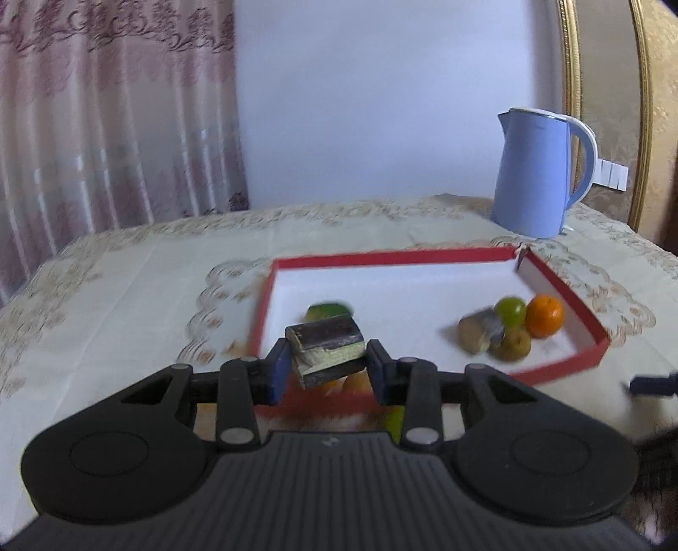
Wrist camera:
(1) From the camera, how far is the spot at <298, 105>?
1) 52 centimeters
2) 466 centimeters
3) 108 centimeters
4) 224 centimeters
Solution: 3)
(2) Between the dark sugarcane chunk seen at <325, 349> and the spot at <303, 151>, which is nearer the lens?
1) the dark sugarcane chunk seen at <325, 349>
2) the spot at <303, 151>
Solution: 1)
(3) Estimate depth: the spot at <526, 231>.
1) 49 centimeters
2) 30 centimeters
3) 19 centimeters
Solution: 1)
